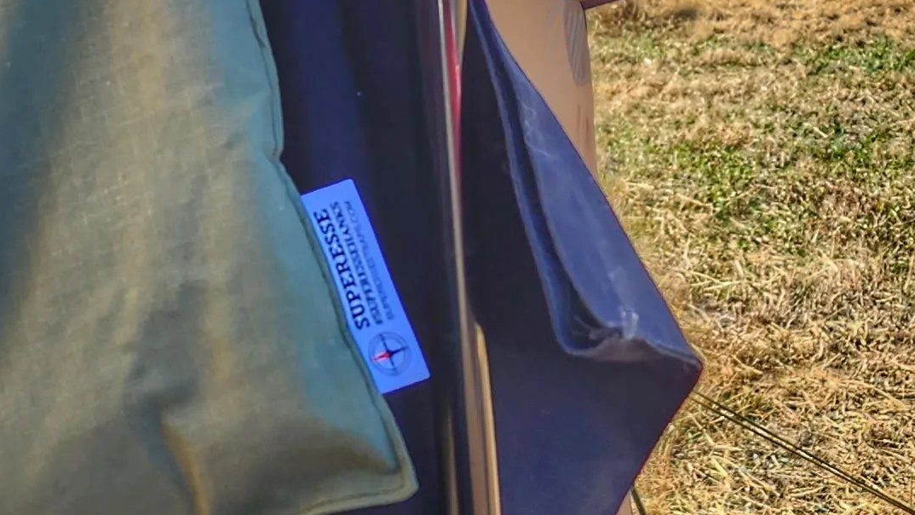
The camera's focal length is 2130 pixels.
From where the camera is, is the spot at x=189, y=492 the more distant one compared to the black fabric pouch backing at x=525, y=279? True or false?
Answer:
False.
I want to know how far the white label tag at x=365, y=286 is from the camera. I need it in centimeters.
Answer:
Around 68.2 cm.
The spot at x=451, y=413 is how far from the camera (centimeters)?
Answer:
Around 68.1 cm.
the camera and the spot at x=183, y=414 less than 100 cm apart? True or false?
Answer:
True.
